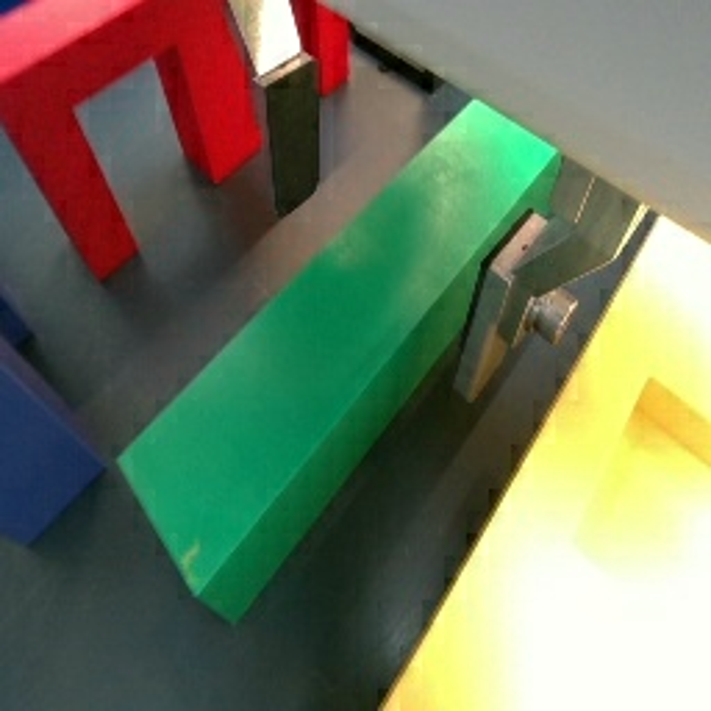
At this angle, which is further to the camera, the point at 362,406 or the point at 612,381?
the point at 362,406

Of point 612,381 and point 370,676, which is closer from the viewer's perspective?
point 612,381

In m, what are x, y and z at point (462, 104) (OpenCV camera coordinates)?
(0.062, -0.103, 0.233)

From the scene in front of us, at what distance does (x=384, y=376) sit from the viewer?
0.423ft

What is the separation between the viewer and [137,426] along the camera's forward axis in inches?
6.24

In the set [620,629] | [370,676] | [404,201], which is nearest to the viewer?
[620,629]

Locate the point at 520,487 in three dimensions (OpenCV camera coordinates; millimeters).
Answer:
(37, 20, 91)

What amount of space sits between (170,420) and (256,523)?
33mm

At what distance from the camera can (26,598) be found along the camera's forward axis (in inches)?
5.31

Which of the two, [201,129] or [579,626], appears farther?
[201,129]

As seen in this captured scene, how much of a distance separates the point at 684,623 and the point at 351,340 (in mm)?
88

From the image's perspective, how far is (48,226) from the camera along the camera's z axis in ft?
0.661

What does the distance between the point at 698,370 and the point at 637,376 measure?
1.5cm

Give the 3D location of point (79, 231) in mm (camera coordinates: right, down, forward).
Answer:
(-105, -37, 168)

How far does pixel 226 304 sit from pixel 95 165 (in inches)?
2.40

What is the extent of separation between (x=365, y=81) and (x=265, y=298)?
12.4 cm

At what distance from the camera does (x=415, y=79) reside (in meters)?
0.242

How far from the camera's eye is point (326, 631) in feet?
0.425

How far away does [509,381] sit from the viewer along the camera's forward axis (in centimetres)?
16.3

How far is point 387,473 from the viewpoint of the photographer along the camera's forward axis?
14.9 cm

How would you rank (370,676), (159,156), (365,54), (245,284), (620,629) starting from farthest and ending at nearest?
1. (365,54)
2. (159,156)
3. (245,284)
4. (370,676)
5. (620,629)

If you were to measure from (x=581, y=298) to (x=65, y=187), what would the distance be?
20.2cm

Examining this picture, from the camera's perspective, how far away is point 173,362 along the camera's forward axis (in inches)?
6.67
